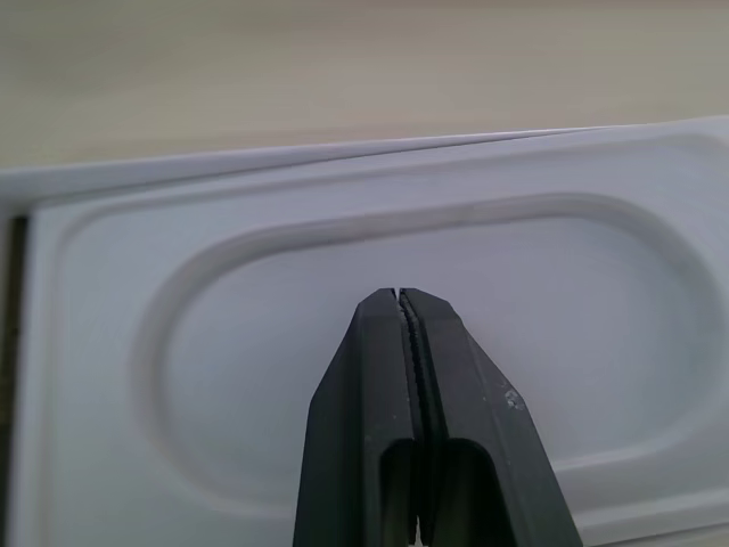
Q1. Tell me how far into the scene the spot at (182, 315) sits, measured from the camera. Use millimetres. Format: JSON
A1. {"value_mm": 99}

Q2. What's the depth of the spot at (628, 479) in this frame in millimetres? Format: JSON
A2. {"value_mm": 88}

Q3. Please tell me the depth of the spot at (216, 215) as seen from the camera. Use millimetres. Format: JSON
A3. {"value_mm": 104}

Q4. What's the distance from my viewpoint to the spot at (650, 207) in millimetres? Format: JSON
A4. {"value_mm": 110}

